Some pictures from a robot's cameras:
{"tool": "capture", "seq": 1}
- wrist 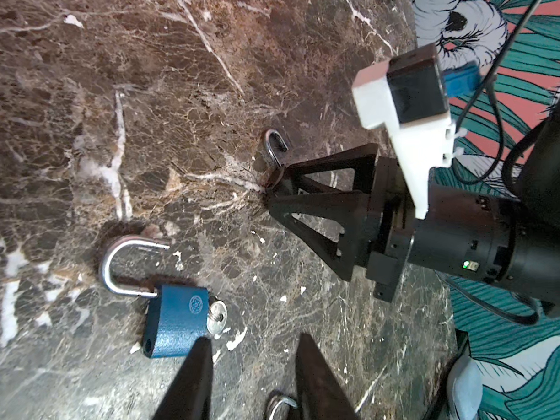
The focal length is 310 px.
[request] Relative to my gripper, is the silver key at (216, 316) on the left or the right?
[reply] left
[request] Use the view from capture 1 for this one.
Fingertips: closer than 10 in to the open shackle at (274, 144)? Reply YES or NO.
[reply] YES
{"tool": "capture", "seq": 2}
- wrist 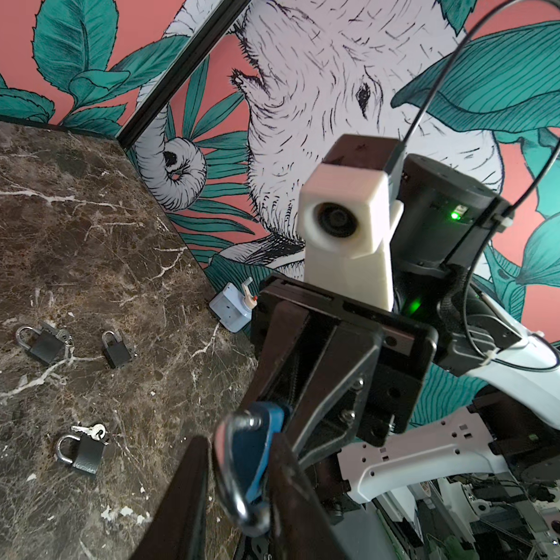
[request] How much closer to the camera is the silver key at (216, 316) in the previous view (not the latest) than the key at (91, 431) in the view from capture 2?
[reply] 6.3 in
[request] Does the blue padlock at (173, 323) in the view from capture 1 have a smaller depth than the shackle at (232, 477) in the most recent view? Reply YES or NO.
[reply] NO
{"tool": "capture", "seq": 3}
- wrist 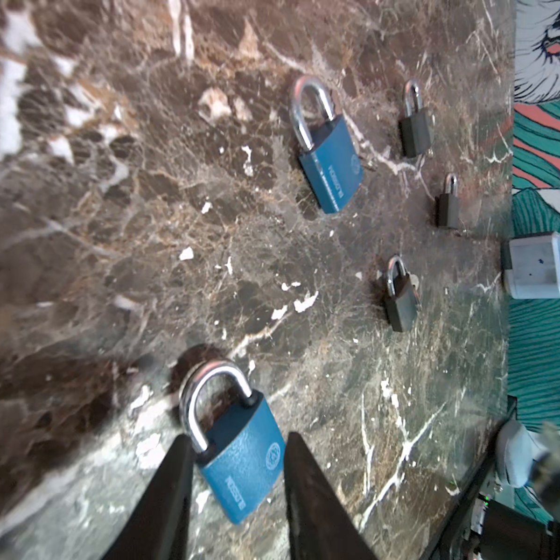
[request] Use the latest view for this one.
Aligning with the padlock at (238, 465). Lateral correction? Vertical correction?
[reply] right 0.1 in, down 1.3 in
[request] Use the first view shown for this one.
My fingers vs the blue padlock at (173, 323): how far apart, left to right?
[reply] left 1.7 in
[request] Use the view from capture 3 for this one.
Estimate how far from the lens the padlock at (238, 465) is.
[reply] 4.9 in
